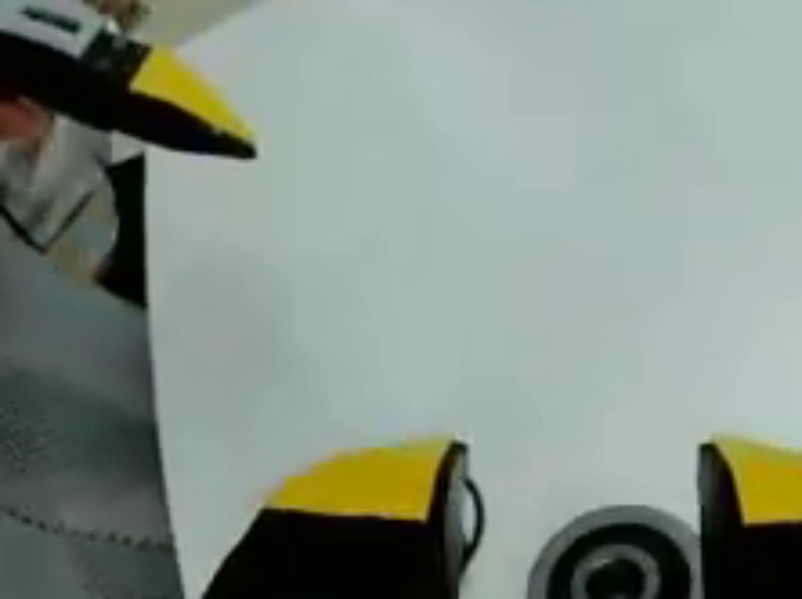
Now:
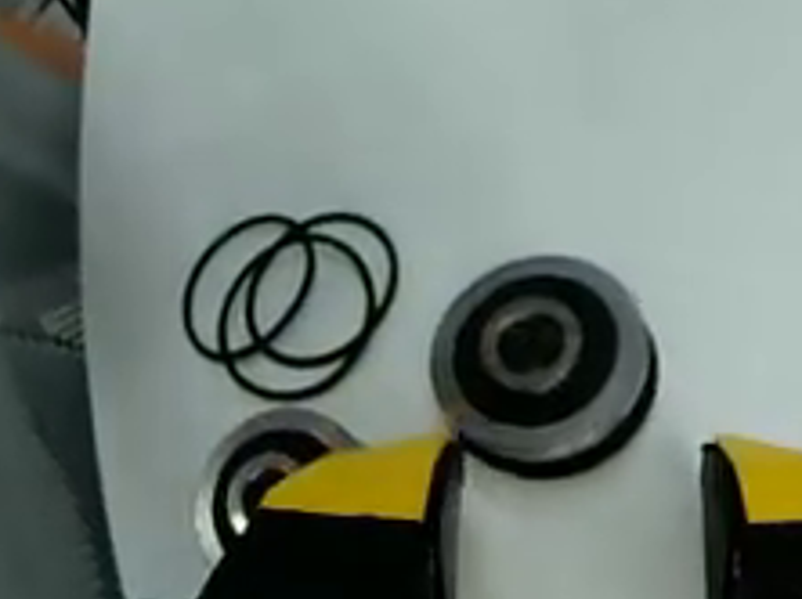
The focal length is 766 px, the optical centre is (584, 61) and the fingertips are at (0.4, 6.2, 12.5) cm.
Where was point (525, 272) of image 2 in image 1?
[606, 521]
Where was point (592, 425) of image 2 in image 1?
out of view
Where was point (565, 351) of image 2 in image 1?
[645, 591]
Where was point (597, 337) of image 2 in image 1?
[672, 575]
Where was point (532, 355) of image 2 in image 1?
[616, 589]
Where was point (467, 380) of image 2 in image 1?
out of view
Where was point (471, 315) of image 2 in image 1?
[561, 557]
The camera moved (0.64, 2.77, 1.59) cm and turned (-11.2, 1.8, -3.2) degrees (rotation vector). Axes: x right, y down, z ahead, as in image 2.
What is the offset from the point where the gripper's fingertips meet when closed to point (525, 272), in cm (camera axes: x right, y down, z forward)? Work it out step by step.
Same point in image 1: (606, 521)
Lens distortion: too large to triangulate
Estimated depth ≈ 14.7 cm
Right of the camera ≈ -1.2 cm
Down from the camera ≈ 4.2 cm
Offset = (right, down, depth) − fingertips = (-1.2, 4.2, 14.7) − (0.4, 6.2, 12.5) = (-1.6, -2.0, 2.2) cm
Between the fingers? no
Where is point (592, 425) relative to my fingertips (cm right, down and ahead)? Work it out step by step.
Same point in image 1: out of view, so can't triangulate
Estimated depth ≈ 12.3 cm
Right of the camera ≈ 0.1 cm
Down from the camera ≈ 6.4 cm
Offset = (right, down, depth) − fingertips = (0.1, 6.4, 12.3) − (0.4, 6.2, 12.5) = (-0.3, 0.2, -0.2) cm
Between the fingers? yes
